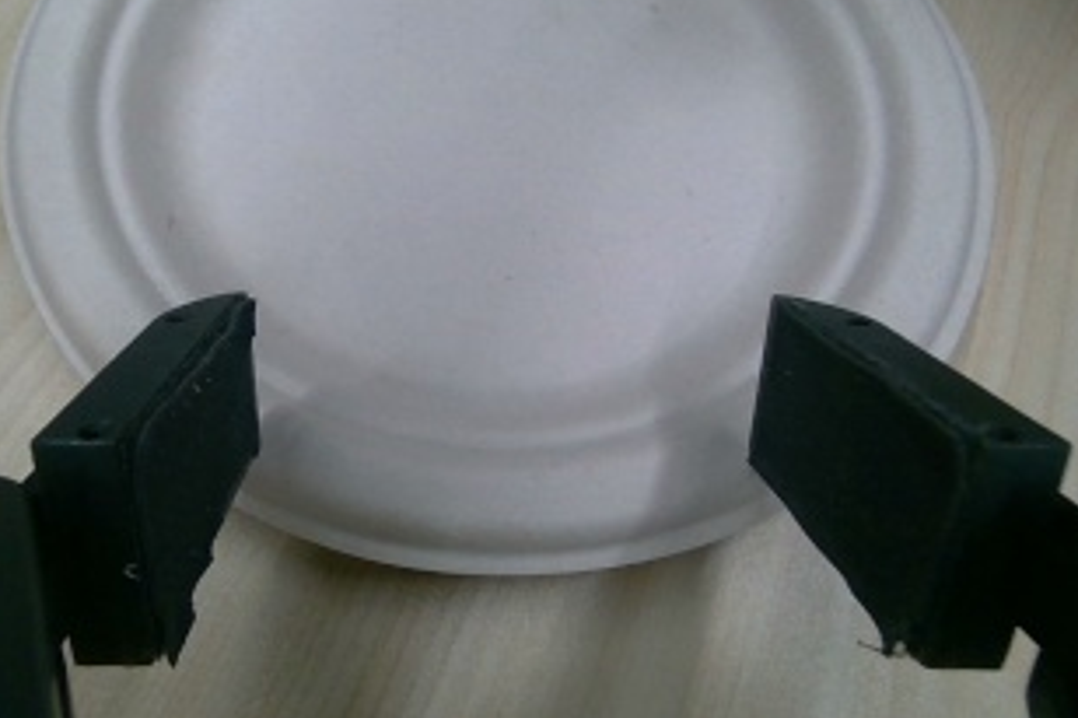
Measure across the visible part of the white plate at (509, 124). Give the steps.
True span ≈ 16.4 cm
Opposite edges: (12, 231), (985, 231)
Span in the image = 985 − 12 = 973 px
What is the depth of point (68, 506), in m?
0.063
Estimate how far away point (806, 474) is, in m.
0.085
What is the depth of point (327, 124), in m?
0.145
